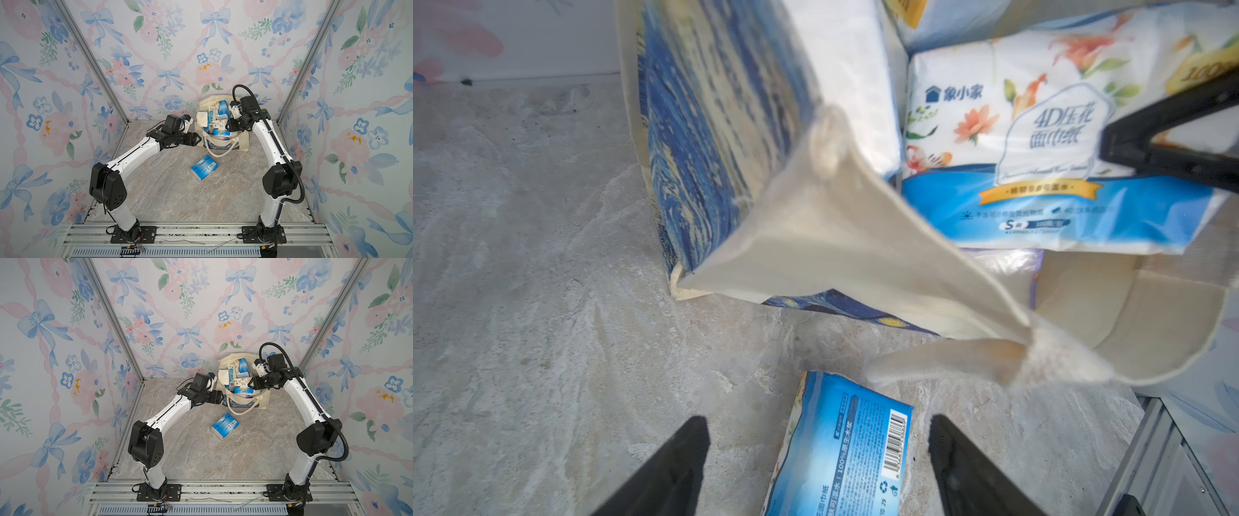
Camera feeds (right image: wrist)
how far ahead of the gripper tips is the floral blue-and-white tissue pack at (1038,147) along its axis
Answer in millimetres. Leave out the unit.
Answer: 74
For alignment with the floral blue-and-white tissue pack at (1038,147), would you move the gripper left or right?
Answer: right
